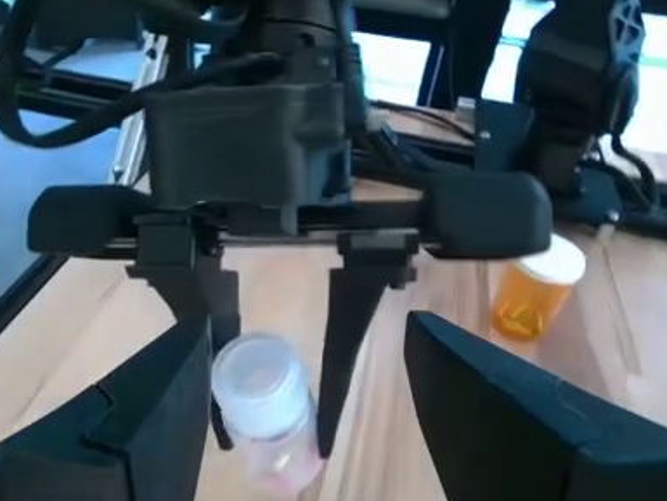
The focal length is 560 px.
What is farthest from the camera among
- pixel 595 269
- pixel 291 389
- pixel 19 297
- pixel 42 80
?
pixel 42 80

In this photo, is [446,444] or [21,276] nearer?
[446,444]

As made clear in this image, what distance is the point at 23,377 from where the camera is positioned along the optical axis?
0.33 meters

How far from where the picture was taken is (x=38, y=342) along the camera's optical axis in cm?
34.7

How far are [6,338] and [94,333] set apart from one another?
0.06 metres

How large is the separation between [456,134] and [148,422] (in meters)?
0.60

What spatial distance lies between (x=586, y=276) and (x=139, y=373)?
46.0cm

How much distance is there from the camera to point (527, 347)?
407 mm

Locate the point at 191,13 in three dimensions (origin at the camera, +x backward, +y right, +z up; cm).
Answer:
(-15.6, -4.1, 6.8)

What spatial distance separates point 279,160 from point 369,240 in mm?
64

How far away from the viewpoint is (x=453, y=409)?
0.289 feet

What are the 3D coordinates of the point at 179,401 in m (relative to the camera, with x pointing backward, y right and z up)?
(-0.077, -0.022, -0.021)

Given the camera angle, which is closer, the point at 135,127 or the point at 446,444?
the point at 446,444

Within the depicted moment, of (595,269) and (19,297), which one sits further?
(595,269)

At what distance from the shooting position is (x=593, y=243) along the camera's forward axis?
51.2 cm

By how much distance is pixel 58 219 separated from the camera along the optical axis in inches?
7.69

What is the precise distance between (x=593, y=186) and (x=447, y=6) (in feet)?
1.36

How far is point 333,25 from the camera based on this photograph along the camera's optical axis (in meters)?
0.18

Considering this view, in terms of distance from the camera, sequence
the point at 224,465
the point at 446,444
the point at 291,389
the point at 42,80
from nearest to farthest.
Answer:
the point at 446,444 → the point at 291,389 → the point at 224,465 → the point at 42,80

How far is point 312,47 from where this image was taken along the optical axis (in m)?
0.18

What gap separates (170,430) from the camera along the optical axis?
0.07m

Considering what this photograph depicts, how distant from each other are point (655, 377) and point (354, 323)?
11.24 inches

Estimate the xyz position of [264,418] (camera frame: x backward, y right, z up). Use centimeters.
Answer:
(-19.3, -2.4, -5.8)
